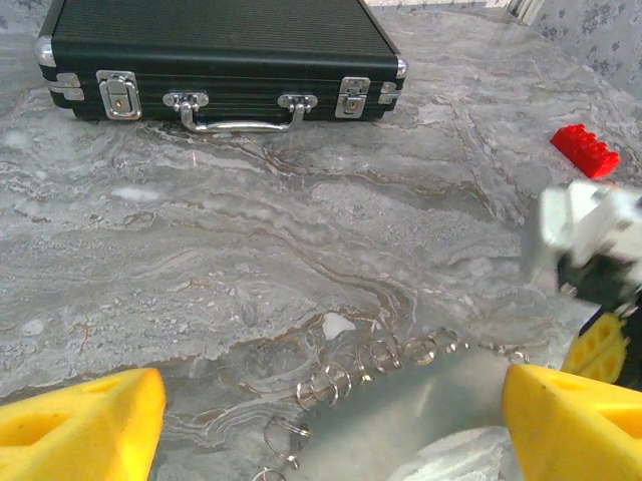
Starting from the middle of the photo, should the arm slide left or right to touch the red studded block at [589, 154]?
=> Right.
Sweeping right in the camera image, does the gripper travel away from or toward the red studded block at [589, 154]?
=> Toward.
